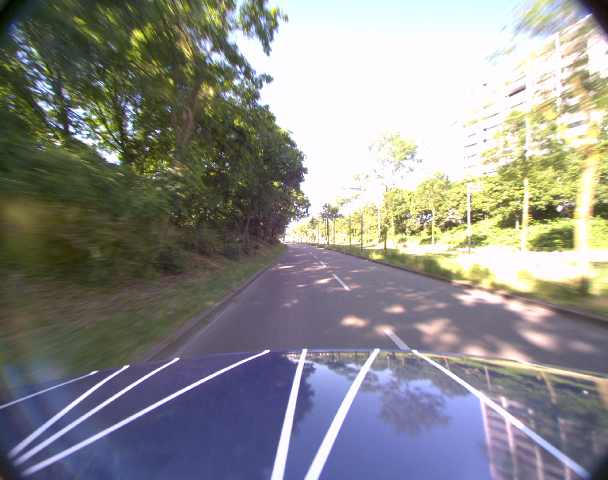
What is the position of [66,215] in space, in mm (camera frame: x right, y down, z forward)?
(-4389, -489, 3916)

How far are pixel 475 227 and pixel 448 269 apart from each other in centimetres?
3352

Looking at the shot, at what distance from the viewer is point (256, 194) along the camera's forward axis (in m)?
13.0

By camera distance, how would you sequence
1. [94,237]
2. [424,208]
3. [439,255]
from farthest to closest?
[424,208]
[439,255]
[94,237]

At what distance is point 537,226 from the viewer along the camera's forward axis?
2512cm

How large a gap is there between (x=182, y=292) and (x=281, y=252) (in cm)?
1956

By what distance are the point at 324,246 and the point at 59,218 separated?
37.5m

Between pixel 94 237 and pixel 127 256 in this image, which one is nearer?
pixel 94 237

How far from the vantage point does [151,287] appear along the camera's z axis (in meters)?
5.66

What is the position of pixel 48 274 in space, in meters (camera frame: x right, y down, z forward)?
(-5.14, 0.64, 4.28)

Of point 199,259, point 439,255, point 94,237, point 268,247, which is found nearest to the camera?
point 94,237

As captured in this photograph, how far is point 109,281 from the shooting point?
434 centimetres

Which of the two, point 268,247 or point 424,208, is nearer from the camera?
point 268,247

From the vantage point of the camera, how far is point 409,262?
36.7 ft

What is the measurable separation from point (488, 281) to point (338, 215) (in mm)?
28428

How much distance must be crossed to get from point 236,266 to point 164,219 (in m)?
7.17

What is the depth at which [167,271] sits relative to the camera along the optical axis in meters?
6.55

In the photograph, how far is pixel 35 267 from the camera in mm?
4152

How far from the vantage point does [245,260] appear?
13831 millimetres

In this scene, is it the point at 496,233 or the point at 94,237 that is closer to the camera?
the point at 94,237

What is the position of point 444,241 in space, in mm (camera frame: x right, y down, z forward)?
(23253, -147, 35678)

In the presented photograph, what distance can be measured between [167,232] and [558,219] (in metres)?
37.2

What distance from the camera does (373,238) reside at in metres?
70.9
